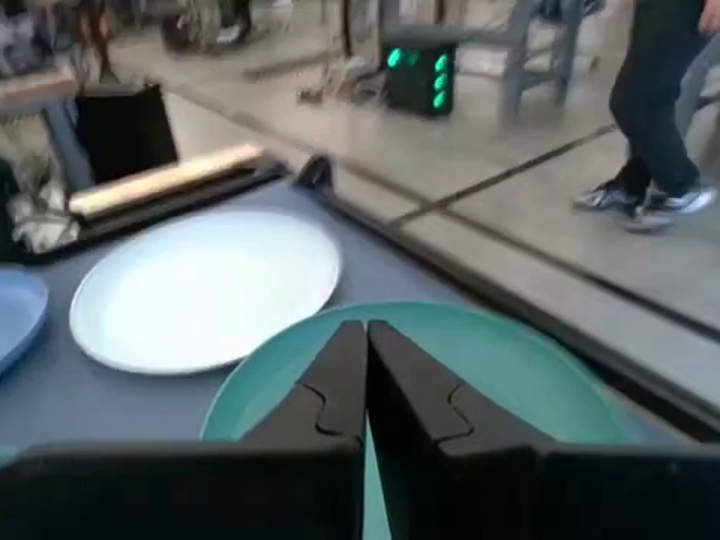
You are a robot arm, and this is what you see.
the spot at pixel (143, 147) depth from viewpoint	247.1 centimeters.
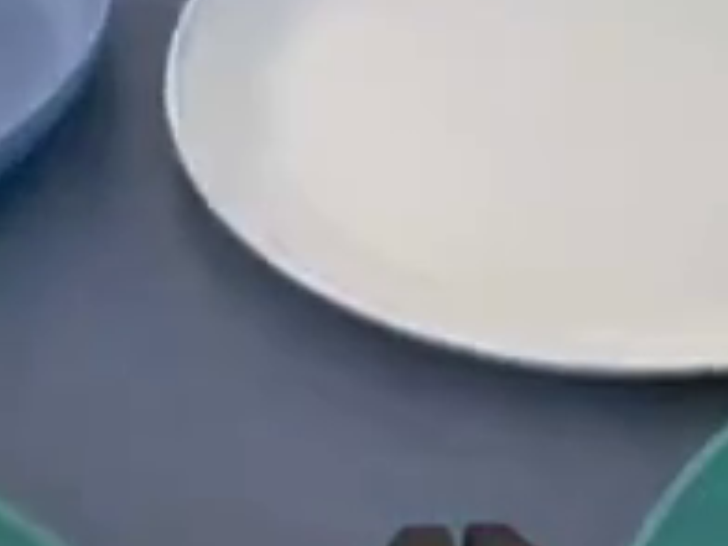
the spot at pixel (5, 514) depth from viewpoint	22.7 centimeters.
